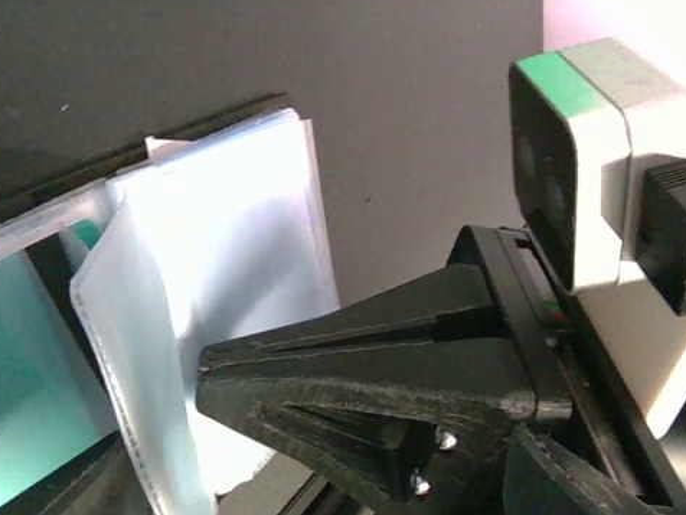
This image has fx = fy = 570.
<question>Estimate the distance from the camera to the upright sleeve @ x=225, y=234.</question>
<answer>Around 154 mm.</answer>
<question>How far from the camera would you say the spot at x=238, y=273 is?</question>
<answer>Around 159 mm.</answer>
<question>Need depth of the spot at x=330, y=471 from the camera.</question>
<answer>Around 151 mm.</answer>
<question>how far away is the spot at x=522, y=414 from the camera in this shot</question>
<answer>Around 122 mm.</answer>
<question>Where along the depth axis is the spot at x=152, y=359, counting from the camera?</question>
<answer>Around 108 mm.</answer>
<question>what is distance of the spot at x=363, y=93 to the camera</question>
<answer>Around 240 mm.</answer>
